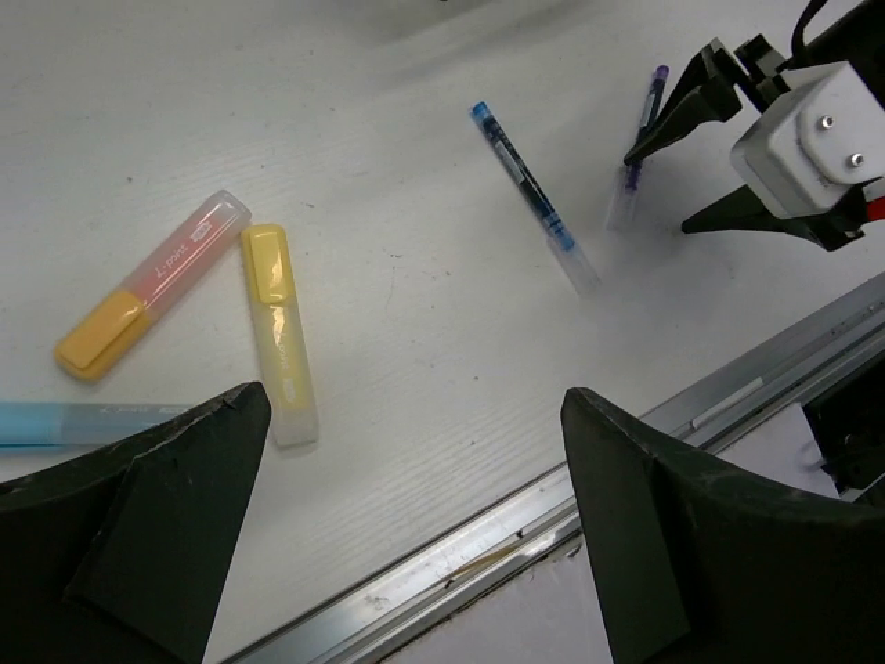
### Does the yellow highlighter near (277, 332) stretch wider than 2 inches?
Nope

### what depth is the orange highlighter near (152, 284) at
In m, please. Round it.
It's roughly 0.27 meters from the lens.

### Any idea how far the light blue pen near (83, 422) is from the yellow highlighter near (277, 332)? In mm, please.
97 millimeters or so.

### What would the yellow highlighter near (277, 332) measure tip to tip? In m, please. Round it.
It comes to about 0.12 meters.

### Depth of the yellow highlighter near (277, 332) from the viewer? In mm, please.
Looks like 283 millimeters.

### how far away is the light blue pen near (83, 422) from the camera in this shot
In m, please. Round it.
The depth is 0.25 meters.

